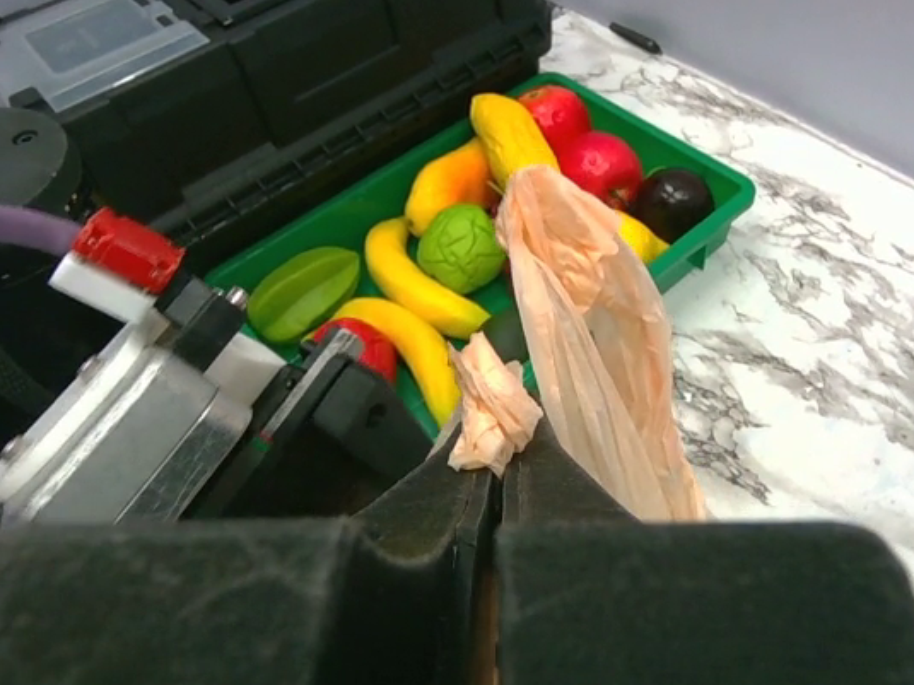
<question>To get the bag seen at (598, 281) to the horizontal middle of the wrist-camera image, which way does it need to be moved sideways? Answer in JSON.</question>
<answer>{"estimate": "left"}</answer>
<question>jaws left of the red fruit seen at (598, 161)? Answer in JSON.</question>
<answer>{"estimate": true}</answer>
<question>Vertically in the image, from the red fruit seen at (598, 161) to the bag seen at (598, 281): up or down? Answer in JSON.</question>
<answer>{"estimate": "down"}</answer>
<question>Sideways direction to move the gripper away from the green fruit seen at (462, 255)? Answer in JSON.</question>
<answer>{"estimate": "right"}</answer>
<question>Against the green fruit seen at (462, 255) as a reference, what is the depth of the bag seen at (598, 281) relative to the camera? Answer farther or closer. Answer in JSON.</question>
<answer>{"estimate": "closer"}</answer>
<question>quick depth q: does the bag seen at (598, 281) need to go farther from the cam or closer to the cam to get to the red fruit seen at (598, 161)? Answer in JSON.</question>
<answer>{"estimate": "farther"}</answer>
